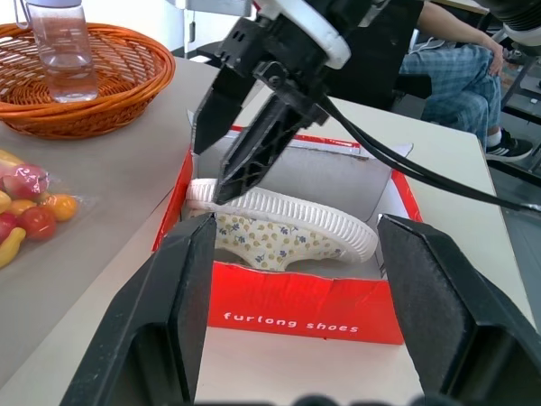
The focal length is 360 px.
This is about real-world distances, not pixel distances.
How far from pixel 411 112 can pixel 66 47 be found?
0.706 m

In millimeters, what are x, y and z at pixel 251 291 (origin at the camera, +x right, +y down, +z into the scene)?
(-12, 57, 228)

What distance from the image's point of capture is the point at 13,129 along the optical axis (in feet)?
1.319

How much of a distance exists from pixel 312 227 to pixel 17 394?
8.84 inches

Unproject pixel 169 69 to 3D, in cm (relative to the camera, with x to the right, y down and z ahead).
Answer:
(-12.8, -16.8, 44.9)

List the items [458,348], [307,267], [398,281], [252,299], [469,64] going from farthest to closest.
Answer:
[469,64] > [307,267] > [252,299] > [398,281] > [458,348]

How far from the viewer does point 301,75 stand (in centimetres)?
18.4

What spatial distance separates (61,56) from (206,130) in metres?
0.291

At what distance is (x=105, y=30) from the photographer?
1.675 ft

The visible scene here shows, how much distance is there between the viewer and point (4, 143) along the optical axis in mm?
399

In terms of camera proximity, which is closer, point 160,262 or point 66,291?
point 160,262

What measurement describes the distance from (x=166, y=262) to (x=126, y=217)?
11.76 inches

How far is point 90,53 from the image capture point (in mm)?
446

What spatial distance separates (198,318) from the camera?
0.075 m

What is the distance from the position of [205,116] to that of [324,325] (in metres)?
0.169

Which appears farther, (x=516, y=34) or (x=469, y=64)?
(x=469, y=64)

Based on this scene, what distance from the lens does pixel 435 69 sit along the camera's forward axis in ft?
3.918

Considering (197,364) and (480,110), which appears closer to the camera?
(197,364)

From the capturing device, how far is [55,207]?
1.005 ft

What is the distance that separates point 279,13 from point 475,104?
4.570 feet

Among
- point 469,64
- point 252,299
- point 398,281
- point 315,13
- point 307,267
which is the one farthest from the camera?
point 469,64

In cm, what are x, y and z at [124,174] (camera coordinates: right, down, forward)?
(-16.1, -3.1, 39.3)

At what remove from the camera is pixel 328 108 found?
202 mm
